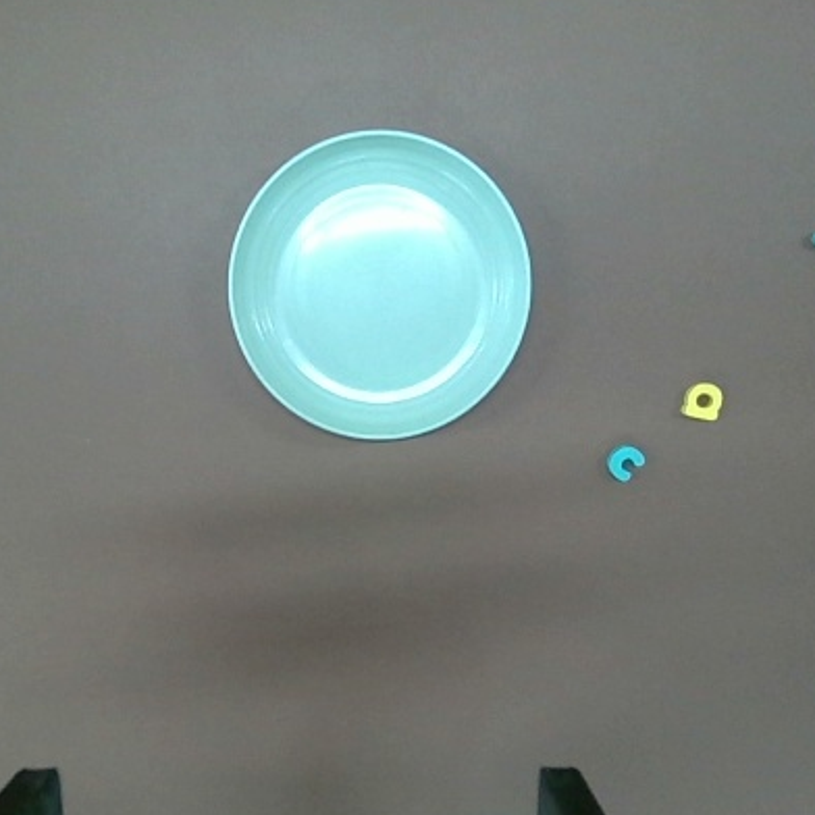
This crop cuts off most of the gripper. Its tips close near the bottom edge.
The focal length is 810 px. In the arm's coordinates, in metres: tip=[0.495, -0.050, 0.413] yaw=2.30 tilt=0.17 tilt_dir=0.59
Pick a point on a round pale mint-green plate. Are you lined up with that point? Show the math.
Round pale mint-green plate: at (381, 269)
Spot straight below the gripper: (351, 426)
Offset right in the picture ≈ 0.022 m
Offset up in the picture ≈ 0.104 m
Picture right, in the arm's axes = (cos(yaw), sin(yaw)) = (cos(2.30), sin(2.30)) = (-0.666, 0.746)
Picture up, in the arm's axes = (-sin(yaw), cos(yaw)) = (-0.746, -0.666)
Move = offset right * picture right + offset up * picture up = 0.022 * (-0.666, 0.746) + 0.104 * (-0.746, -0.666) = (-0.092, -0.053) m
Target = tip + move = (0.495, -0.050) + (-0.092, -0.053) = (0.403, -0.103) m
Distance to move = sqrt((-0.092)^2 + (-0.053)^2) = 0.106 m
Lined up (within 0.02 m)? 0.106 >= 0.02, so no
